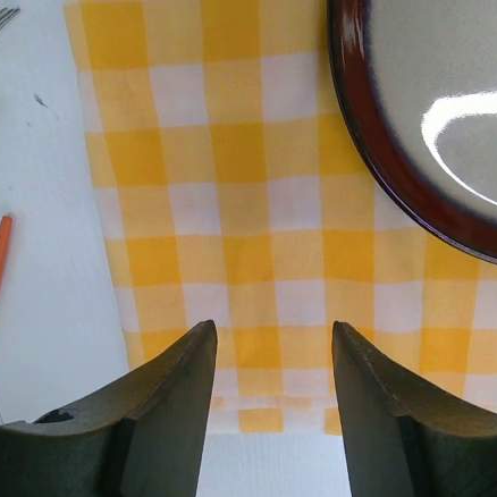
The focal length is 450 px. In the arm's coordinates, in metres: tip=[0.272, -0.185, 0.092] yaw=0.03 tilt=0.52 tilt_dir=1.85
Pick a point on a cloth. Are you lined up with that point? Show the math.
Cloth: pixel (247, 218)
Spot straight below the gripper: (296, 260)
Offset right in the picture: about -0.022 m
Offset up in the picture: about 0.021 m
Picture right, in the arm's axes = (cos(yaw), sin(yaw)) = (cos(0.03), sin(0.03)) = (1.000, 0.030)
Picture up, in the arm's axes = (-sin(yaw), cos(yaw)) = (-0.030, 1.000)
Move = offset right * picture right + offset up * picture up = -0.022 * (1.000, 0.030) + 0.021 * (-0.030, 1.000) = (-0.023, 0.020) m
Target = tip + move = (0.272, -0.185) + (-0.023, 0.020) = (0.249, -0.165) m
Distance to move = sqrt((-0.023)^2 + 0.020^2) = 0.030 m
Lined up (within 0.02 m)? 0.030 >= 0.02, so no
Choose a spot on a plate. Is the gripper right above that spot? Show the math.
Plate: pixel (490, 112)
Spot straight below the gripper: (296, 260)
Offset right in the picture: about 0.077 m
Offset up in the picture: about 0.068 m
Picture right, in the arm's axes = (cos(yaw), sin(yaw)) = (cos(0.03), sin(0.03)) = (1.000, 0.030)
Picture up, in the arm's axes = (-sin(yaw), cos(yaw)) = (-0.030, 1.000)
Move = offset right * picture right + offset up * picture up = 0.077 * (1.000, 0.030) + 0.068 * (-0.030, 1.000) = (0.075, 0.070) m
Target = tip + move = (0.272, -0.185) + (0.075, 0.070) = (0.347, -0.115) m
Distance to move = sqrt(0.075^2 + 0.070^2) = 0.103 m
Lined up (within 0.02 m)? 0.103 >= 0.02, so no
